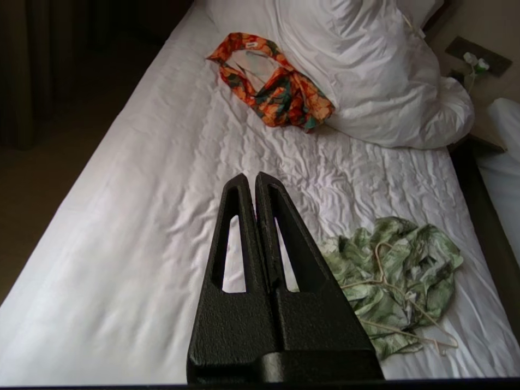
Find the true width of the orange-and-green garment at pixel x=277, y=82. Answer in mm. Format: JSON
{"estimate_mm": 191}
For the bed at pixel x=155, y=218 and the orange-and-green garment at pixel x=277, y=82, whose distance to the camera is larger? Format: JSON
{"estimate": "orange-and-green garment"}
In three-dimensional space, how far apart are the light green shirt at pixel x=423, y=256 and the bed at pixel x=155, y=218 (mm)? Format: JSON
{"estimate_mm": 703}
